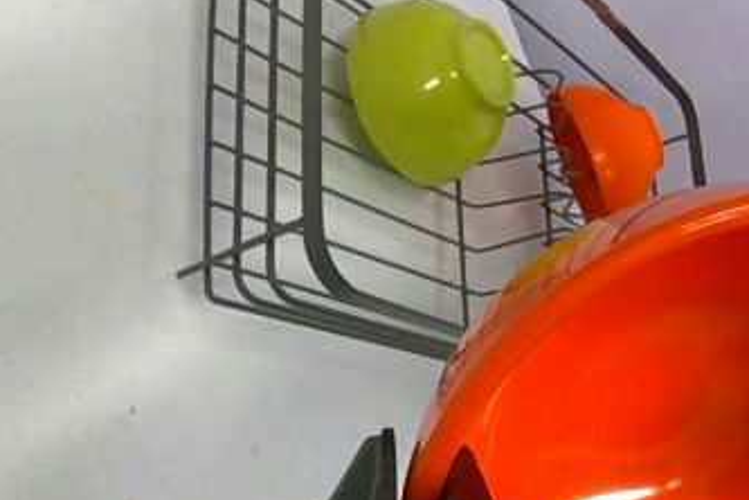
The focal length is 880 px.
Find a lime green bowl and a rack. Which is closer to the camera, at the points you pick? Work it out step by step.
Lime green bowl: at (428, 68), depth ≈ 48.3 cm
Rack: at (318, 237), depth ≈ 33.5 cm
Comparison: 33.5 < 48.3
Answer: rack
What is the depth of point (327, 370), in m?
0.473
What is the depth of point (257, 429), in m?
0.428
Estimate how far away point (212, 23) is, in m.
0.447
